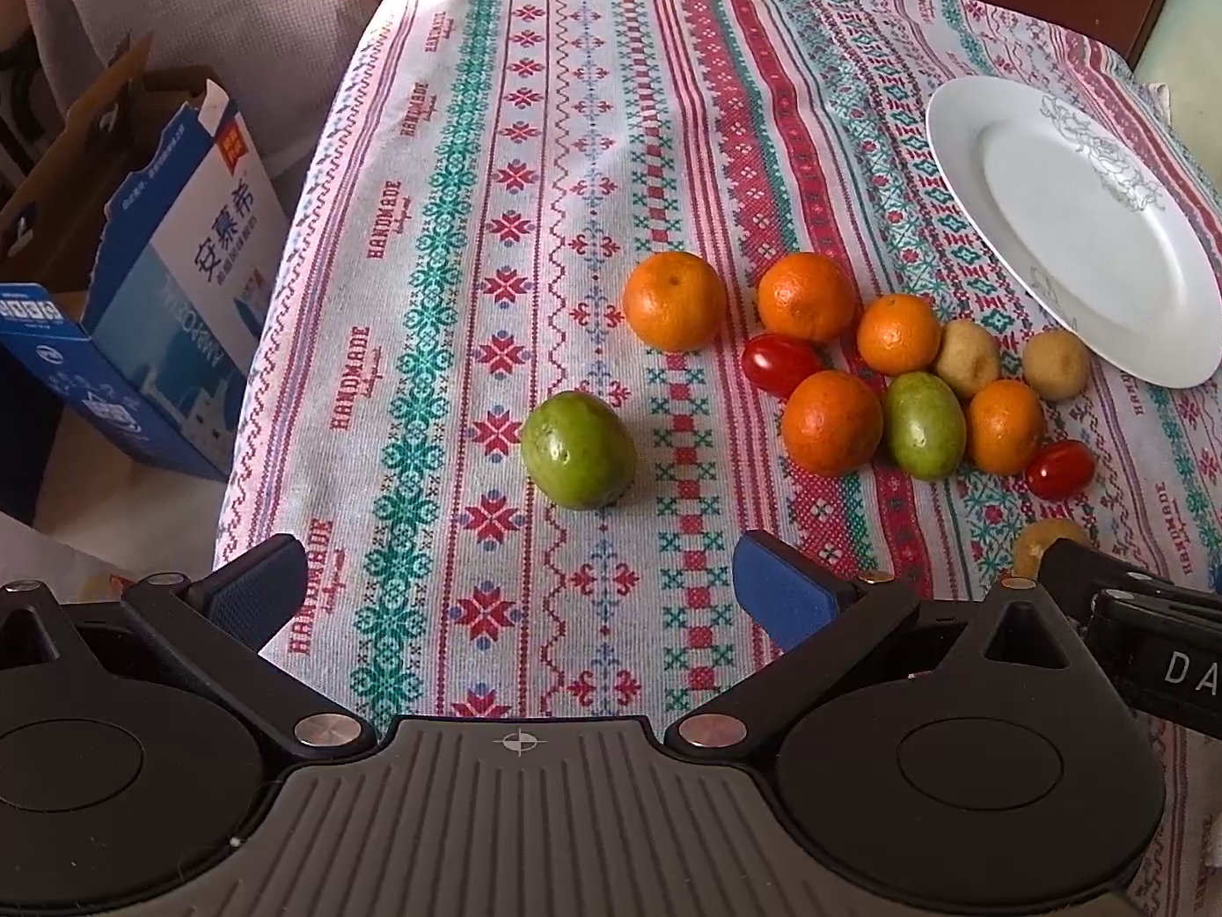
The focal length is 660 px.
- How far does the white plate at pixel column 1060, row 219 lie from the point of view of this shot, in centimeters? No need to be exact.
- approx. 24 cm
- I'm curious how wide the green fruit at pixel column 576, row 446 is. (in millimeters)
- approx. 29 mm
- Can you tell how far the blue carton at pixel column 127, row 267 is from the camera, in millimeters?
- approx. 378 mm
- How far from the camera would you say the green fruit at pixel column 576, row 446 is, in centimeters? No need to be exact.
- approx. 17 cm
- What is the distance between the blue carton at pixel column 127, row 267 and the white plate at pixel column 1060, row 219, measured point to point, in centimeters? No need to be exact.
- approx. 55 cm
